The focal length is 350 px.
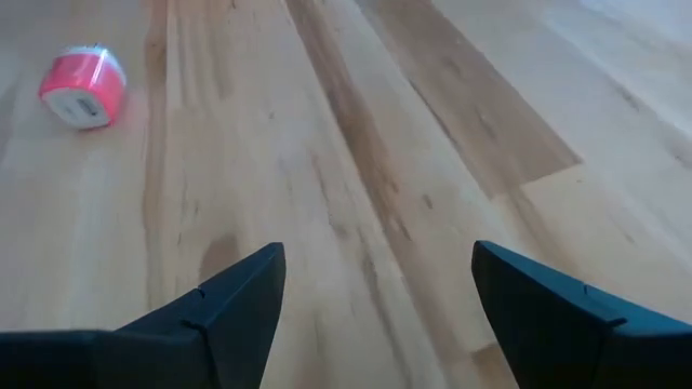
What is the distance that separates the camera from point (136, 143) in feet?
0.616

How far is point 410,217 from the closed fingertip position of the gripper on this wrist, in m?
0.034

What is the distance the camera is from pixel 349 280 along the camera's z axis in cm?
12.9

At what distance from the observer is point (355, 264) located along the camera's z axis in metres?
0.132

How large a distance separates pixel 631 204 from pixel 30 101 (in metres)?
0.333

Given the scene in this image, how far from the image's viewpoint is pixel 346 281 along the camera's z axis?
0.422 ft

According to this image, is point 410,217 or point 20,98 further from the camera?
point 20,98

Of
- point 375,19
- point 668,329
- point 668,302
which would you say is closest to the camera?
point 668,329

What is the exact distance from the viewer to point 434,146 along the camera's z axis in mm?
159

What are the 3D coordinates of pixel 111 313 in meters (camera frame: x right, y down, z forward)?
(-0.093, 0.046, 0.134)

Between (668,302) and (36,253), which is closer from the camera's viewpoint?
(668,302)

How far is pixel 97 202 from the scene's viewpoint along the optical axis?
167 mm

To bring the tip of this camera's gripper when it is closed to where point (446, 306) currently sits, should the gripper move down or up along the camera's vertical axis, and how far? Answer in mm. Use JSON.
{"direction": "down", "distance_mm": 20}

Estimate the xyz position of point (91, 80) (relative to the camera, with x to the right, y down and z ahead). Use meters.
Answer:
(-0.137, -0.060, 0.182)

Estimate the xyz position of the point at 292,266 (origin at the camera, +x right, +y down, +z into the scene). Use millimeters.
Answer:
(-23, 28, 135)

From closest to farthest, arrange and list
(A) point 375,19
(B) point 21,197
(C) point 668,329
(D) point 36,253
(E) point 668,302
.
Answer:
1. (C) point 668,329
2. (E) point 668,302
3. (D) point 36,253
4. (B) point 21,197
5. (A) point 375,19

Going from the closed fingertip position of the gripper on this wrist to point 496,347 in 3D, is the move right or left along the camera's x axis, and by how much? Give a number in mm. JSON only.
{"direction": "right", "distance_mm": 35}

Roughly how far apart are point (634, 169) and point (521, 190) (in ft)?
0.149

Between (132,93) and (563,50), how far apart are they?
24.9cm

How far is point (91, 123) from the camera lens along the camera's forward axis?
19.5 centimetres

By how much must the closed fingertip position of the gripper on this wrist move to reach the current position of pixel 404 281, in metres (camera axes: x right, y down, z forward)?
(0.008, 0.013, 0.016)

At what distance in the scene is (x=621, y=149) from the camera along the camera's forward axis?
14.4cm

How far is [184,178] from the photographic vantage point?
0.552 ft

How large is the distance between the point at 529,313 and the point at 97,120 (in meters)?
0.226

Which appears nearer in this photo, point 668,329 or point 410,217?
point 668,329

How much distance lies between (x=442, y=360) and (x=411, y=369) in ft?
0.034

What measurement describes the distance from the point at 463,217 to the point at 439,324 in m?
0.042
